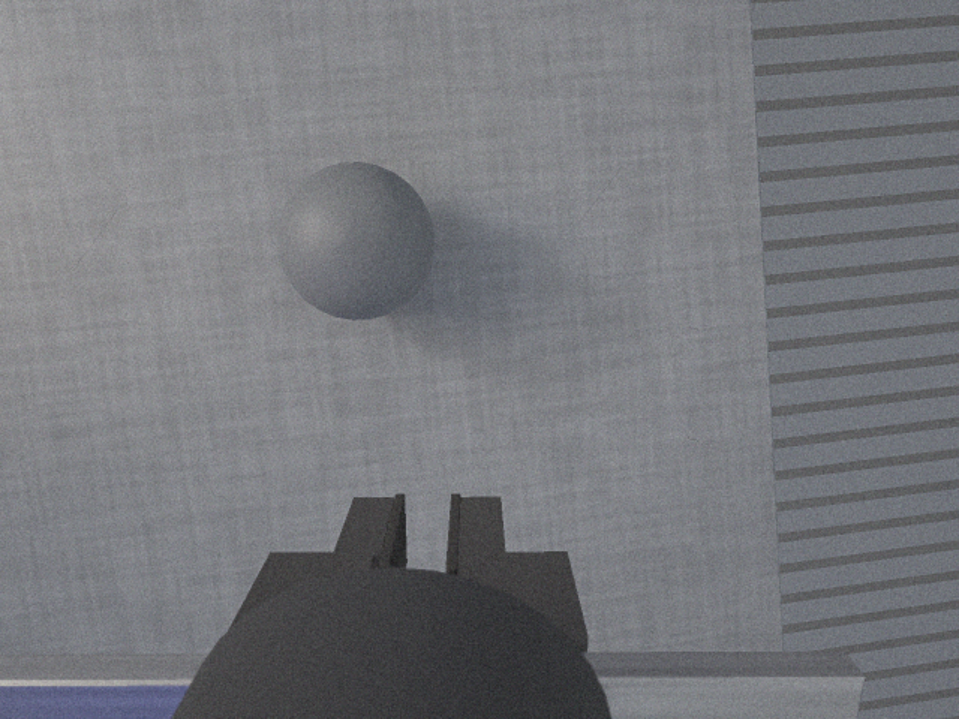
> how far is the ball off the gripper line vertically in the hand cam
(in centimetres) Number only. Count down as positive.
-4.9
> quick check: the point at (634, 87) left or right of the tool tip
right
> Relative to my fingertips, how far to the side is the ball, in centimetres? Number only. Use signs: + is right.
-3.5
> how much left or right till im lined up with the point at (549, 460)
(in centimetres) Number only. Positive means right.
+4.8
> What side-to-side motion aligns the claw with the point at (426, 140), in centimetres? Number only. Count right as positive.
-1.3
